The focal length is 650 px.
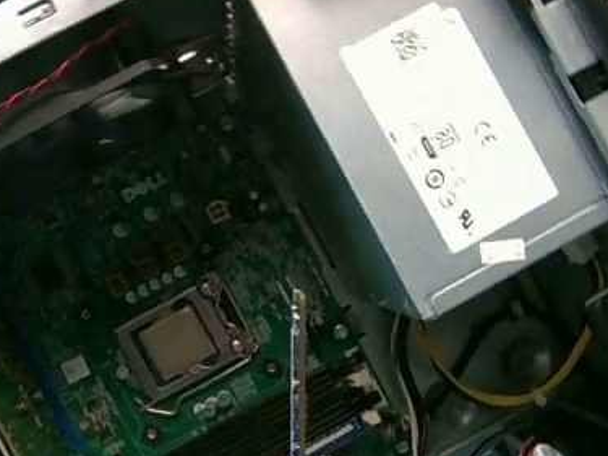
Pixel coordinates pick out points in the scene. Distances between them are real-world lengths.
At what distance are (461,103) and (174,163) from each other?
0.181 meters

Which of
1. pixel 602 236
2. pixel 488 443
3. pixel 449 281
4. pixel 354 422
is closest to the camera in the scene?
pixel 449 281

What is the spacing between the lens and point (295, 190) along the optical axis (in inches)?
14.29

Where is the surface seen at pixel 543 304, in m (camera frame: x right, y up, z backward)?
(0.138, -0.044, -0.380)

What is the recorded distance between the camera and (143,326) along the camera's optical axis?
0.342 m

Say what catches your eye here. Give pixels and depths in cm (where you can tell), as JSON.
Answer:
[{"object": "power supply", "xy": [440, 145], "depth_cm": 22.3}, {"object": "ram", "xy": [297, 390]}]

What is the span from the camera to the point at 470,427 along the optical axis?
0.373 meters

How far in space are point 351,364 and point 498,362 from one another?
91mm

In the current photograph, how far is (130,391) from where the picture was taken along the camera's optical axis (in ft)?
1.131

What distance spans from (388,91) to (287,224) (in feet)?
0.491

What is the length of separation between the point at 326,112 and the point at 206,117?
15.3 cm

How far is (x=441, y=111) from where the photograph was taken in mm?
223

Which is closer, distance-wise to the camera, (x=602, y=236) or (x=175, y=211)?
(x=602, y=236)

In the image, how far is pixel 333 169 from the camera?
0.765 ft

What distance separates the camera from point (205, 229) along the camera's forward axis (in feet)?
1.160

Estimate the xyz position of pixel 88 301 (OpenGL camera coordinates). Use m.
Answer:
(-0.118, -0.040, -0.345)

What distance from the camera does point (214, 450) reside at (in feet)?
1.124

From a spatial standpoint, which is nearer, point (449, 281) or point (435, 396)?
point (449, 281)
